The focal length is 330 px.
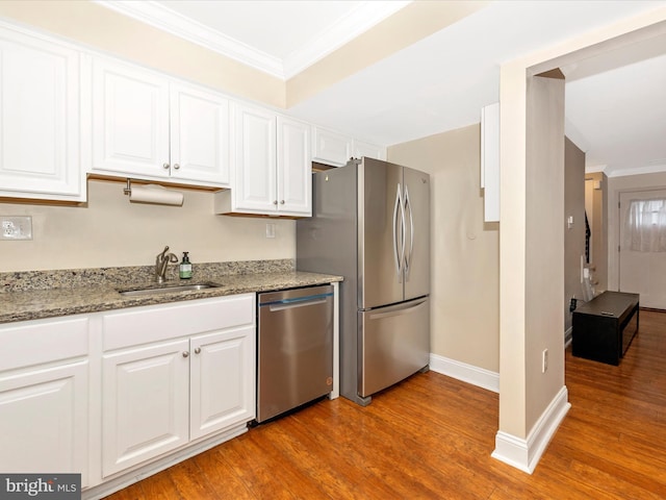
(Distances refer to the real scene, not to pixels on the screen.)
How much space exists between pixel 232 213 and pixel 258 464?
1.55 metres

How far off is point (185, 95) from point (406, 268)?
6.42 ft

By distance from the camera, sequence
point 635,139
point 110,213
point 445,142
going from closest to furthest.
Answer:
point 110,213 < point 445,142 < point 635,139

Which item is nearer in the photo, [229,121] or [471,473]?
[471,473]

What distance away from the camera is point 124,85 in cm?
178

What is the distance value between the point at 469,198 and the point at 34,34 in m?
2.92

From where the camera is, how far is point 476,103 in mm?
2385

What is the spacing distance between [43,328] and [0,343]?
0.42ft

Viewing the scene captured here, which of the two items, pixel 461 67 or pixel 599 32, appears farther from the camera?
pixel 461 67

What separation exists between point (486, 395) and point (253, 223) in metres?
2.30

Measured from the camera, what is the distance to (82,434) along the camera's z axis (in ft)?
4.78

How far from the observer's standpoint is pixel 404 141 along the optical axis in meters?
3.27

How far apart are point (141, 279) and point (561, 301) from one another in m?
2.85

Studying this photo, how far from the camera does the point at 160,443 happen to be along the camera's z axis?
1681 millimetres

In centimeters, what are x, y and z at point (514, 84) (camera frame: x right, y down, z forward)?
(96, -87, 176)

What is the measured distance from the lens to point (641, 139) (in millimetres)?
3785

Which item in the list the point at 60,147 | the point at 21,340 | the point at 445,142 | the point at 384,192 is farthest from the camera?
the point at 445,142

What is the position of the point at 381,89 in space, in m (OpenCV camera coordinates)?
(0.31, -1.02, 2.11)

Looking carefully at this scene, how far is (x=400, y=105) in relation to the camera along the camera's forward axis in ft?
7.99

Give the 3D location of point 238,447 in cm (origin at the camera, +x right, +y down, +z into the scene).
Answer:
(-54, 114, 192)

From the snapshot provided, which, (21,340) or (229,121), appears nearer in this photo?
(21,340)

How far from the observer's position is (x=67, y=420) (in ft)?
4.66

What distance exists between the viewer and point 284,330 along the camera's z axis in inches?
84.7
